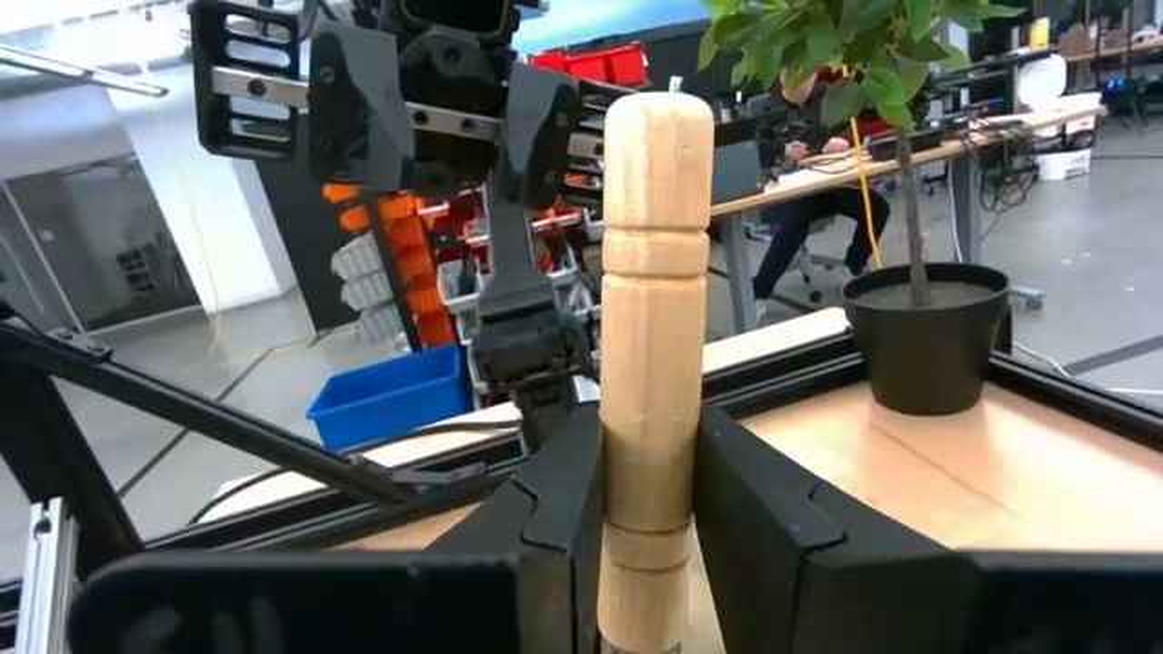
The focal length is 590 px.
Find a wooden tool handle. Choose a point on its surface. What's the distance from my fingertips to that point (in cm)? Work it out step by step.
Where the fingertips would meet: at (641, 428), depth ≈ 10.9 cm
Wooden tool handle: at (660, 128), depth ≈ 8.2 cm
Ahead = object depth − fingertip depth = 8.2 − 10.9 = -2.7 cm
Right of the fingertips ≈ 0.0 cm
Down from the fingertips ≈ -4.7 cm
Distance = √(ahead² + right² + down²) = √((-2.7)² + 0.0² + (-4.7)²) = 5.4 cm
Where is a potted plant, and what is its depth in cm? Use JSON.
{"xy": [927, 309], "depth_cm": 42.6}
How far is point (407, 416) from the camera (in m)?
2.075
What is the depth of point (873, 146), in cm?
230.7
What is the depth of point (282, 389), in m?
3.386
